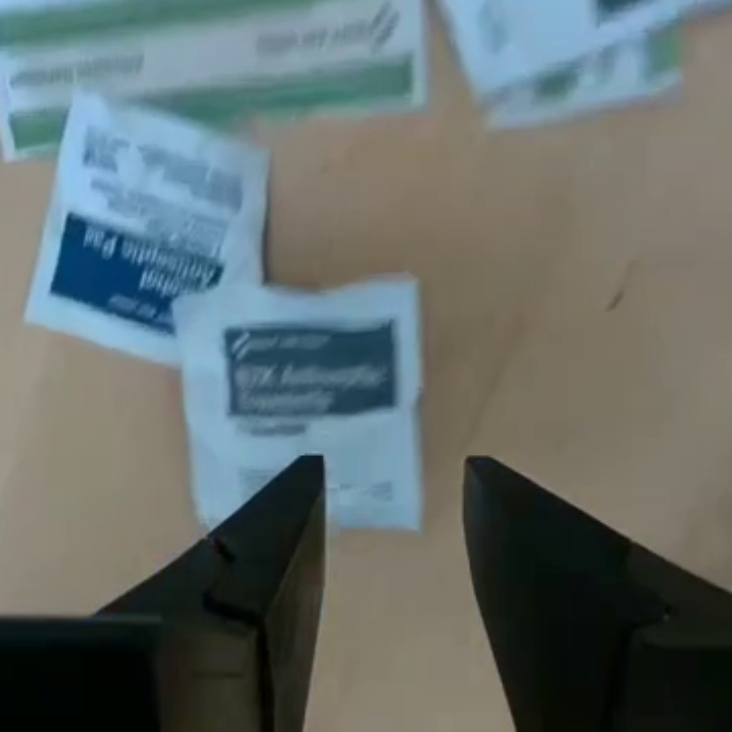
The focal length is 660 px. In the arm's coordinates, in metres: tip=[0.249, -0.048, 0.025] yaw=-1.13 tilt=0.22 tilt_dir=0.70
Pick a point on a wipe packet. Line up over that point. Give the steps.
Wipe packet: pixel (299, 358)
Where the gripper would land: (369, 444)
Offset right in the picture ~ -0.015 m
Offset up in the picture ~ 0.018 m
Picture right, in the arm's axes = (cos(yaw), sin(yaw)) = (cos(-1.13), sin(-1.13)) = (0.427, -0.904)
Picture up, in the arm's axes = (-sin(yaw), cos(yaw)) = (0.904, 0.427)
Move = offset right * picture right + offset up * picture up = -0.015 * (0.427, -0.904) + 0.018 * (0.904, 0.427) = (0.010, 0.021) m
Target = tip + move = (0.249, -0.048) + (0.010, 0.021) = (0.259, -0.027) m
Length of the move = sqrt(0.010**2 + 0.021**2) = 0.023 m
Lined up already (within 0.02 m)? 0.023 >= 0.02, so no
